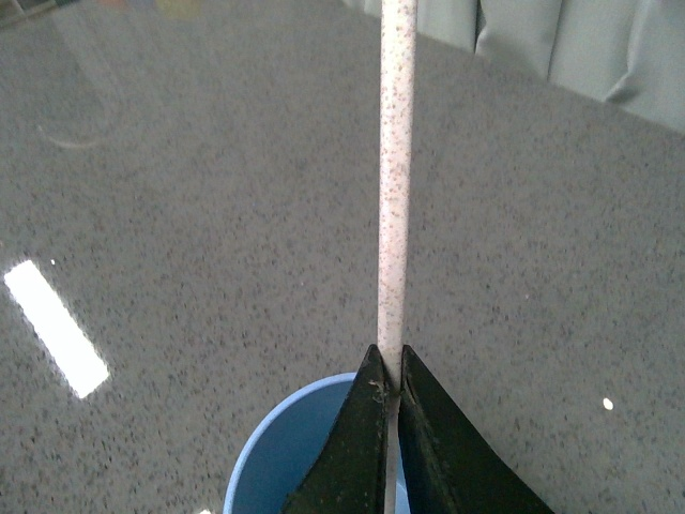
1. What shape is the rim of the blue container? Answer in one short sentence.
The rim of the blue container is round.
2. what is distance of the stick @ (x=395, y=160) to the camera
The image puts the stick @ (x=395, y=160) at a depth of 7.8 centimetres.
3. What's the straight distance from the stick @ (x=395, y=160) over to the surface at (x=367, y=135)?
The stick @ (x=395, y=160) and the surface at (x=367, y=135) sit about 32.0 centimetres from each other.
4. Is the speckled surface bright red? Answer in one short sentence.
No, the speckled surface is grey.
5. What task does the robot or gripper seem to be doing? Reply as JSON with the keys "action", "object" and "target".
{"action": "putting in or taking out", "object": "pale stick", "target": "blue cup-like container"}
